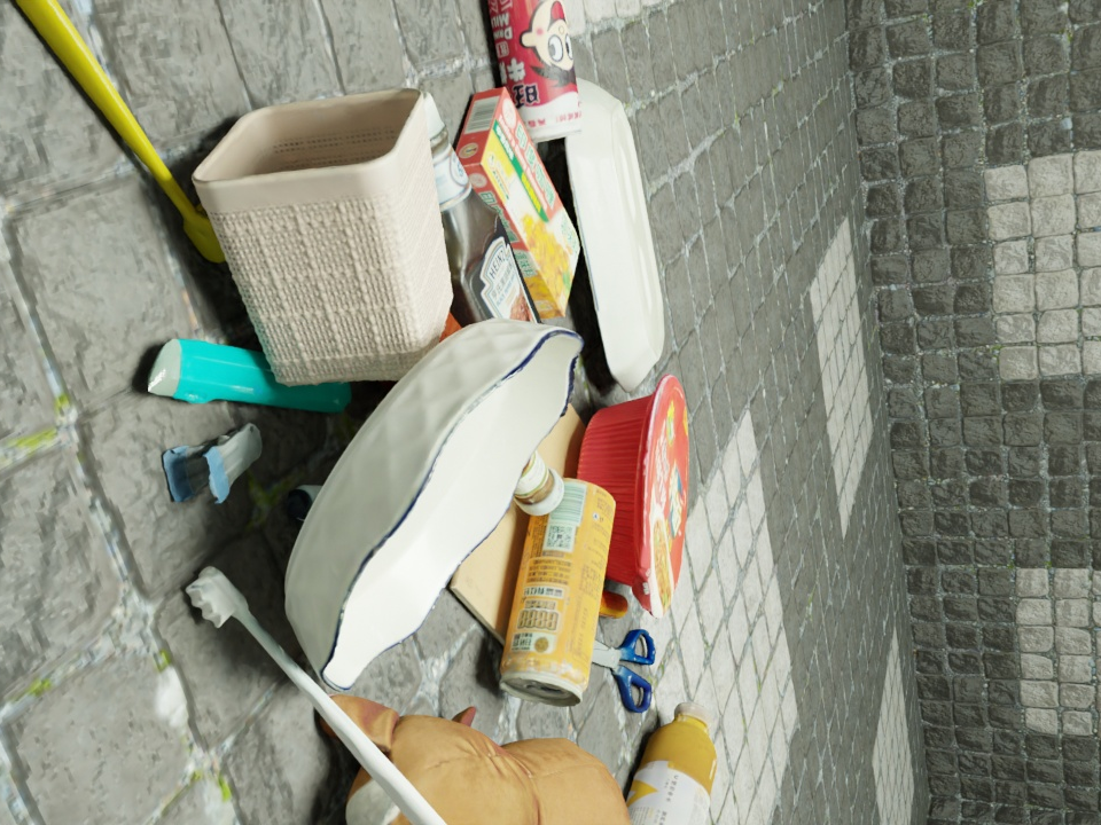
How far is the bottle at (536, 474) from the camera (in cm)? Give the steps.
Opposite edges: (443, 335), (555, 505)
Actual span across the view: about 12.4 cm
Span in the image = sqrt((555 - 443)^2 + (505 - 335)^2) = 204 px
Focal length: about 1050 px
Distance from the camera = focal length * actual span / span in the image = 1050 * 12.4 / 204 = 63.8 cm
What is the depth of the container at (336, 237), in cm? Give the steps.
Opposite edges: (319, 99), (319, 383)
Actual span across the view: about 13.2 cm
Span in the image = 383 - 99 = 284 px
Distance from the camera = focal length * actual span / span in the image = 1050 * 13.2 / 284 = 48.8 cm
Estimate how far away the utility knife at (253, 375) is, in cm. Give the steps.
Opposite edges: (152, 363), (350, 400)
Actual span across the view: about 9.6 cm
Span in the image = sqrt((350 - 152)^2 + (400 - 363)^2) = 201 px
Distance from the camera = focal length * actual span / span in the image = 1050 * 9.6 / 201 = 50.1 cm
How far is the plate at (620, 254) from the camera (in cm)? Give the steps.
Opposite edges: (580, 78), (638, 389)
Actual span across the view: about 26.6 cm
Span in the image = sqrt((638 - 580)^2 + (389 - 78)^2) = 316 px
Distance from the camera = focal length * actual span / span in the image = 1050 * 26.6 / 316 = 88.4 cm
